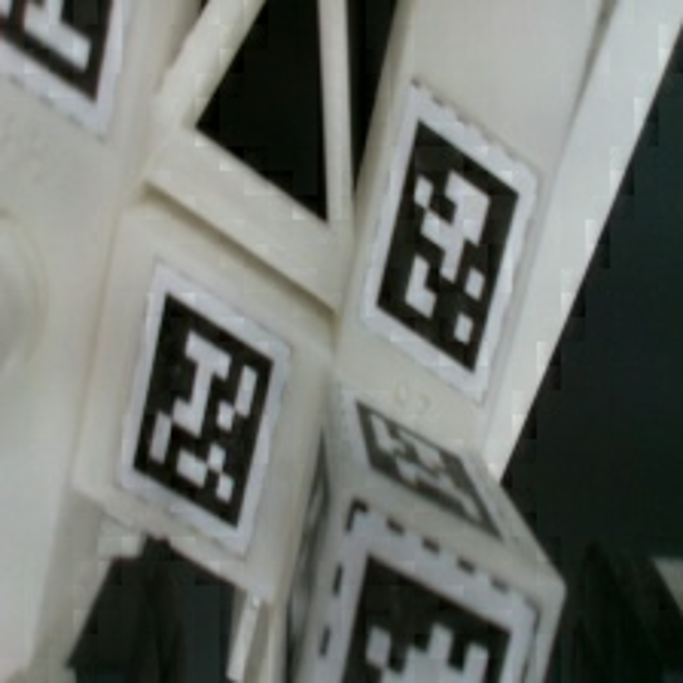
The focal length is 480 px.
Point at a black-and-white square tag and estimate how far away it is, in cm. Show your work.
Position in the image: (208, 379)
Edges: (136, 395), (273, 424)
Size in the image = √((273 - 136)² + (424 - 395)²) = 140 px
True size ≈ 2.5 cm
Depth = focal length × true size / size in the image = 480 × 2.5 / 140 = 8.6 cm
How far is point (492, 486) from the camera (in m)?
0.082
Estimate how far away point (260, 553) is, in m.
0.093
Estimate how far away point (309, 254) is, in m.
0.094
